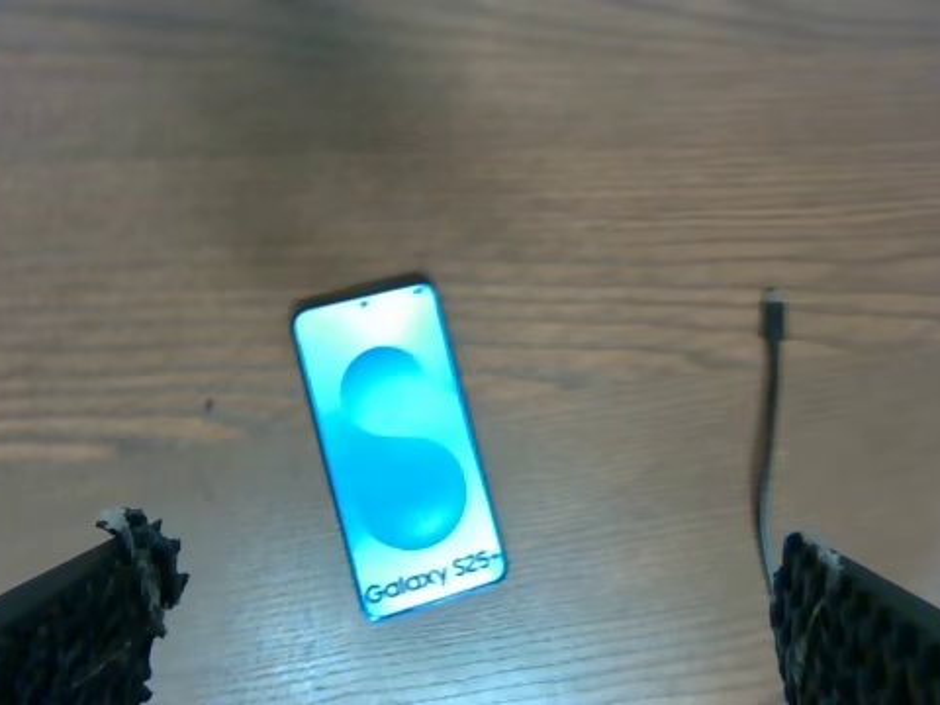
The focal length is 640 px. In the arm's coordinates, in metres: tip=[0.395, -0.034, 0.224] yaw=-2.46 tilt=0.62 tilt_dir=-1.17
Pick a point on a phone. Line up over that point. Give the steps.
Phone: pixel (408, 486)
Where the gripper would land: (386, 481)
Offset right in the image ≈ 0.010 m
Offset up in the image ≈ -0.003 m
Image right, in the arm's axes = (cos(yaw), sin(yaw)) = (cos(-2.46), sin(-2.46)) = (-0.777, -0.630)
Image up, in the arm's axes = (-sin(yaw), cos(yaw)) = (0.630, -0.777)
Move = offset right × image right + offset up × image up = 0.010 × (-0.777, -0.630) + (-0.003) × (0.630, -0.777) = (-0.010, -0.004) m
Goal = tip + move = (0.395, -0.034) + (-0.010, -0.004) = (0.385, -0.038) m
Distance to move = √((-0.010)² + (-0.004)²) = 0.011 m
Lined up before moving (within 0.02 m)? 0.011 < 0.02, so yes
